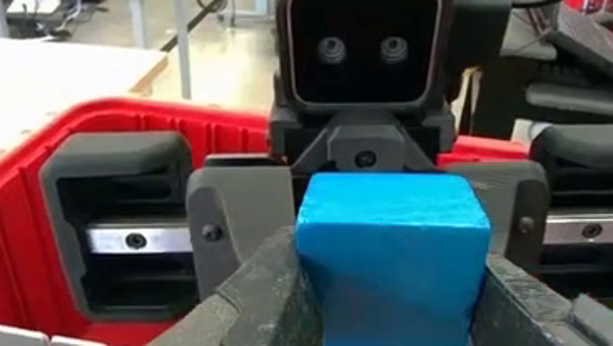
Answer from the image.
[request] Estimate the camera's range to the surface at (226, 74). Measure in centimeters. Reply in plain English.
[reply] Estimated at 322.9cm.
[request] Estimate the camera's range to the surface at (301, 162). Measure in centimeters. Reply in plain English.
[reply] Estimated at 17.3cm.
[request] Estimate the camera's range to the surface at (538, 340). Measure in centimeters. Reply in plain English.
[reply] Estimated at 6.8cm.
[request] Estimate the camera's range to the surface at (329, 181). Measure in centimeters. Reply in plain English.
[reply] Estimated at 10.4cm.
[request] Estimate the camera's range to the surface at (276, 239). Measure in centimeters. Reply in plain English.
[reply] Estimated at 9.7cm.
